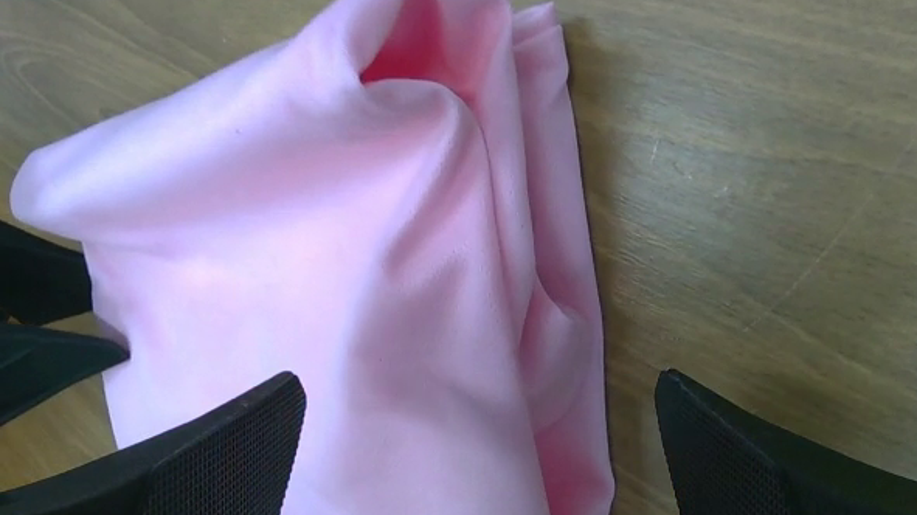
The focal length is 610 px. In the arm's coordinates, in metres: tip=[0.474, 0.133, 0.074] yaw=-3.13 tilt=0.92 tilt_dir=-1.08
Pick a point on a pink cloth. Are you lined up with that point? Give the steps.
Pink cloth: pixel (349, 210)
Spot straight below the gripper: (520, 367)
Offset right in the image: about -0.060 m
Offset up in the image: about 0.046 m
Image right, in the arm's axes = (cos(yaw), sin(yaw)) = (cos(-3.13), sin(-3.13)) = (-1.000, -0.012)
Image up, in the arm's axes = (-sin(yaw), cos(yaw)) = (0.012, -1.000)
Move = offset right * image right + offset up * image up = -0.060 * (-1.000, -0.012) + 0.046 * (0.012, -1.000) = (0.061, -0.045) m
New position = tip + move = (0.474, 0.133) + (0.061, -0.045) = (0.535, 0.088) m
Length of the move = sqrt(0.061^2 + (-0.045)^2) = 0.076 m
Lined up (within 0.02 m)? 0.076 >= 0.02, so no
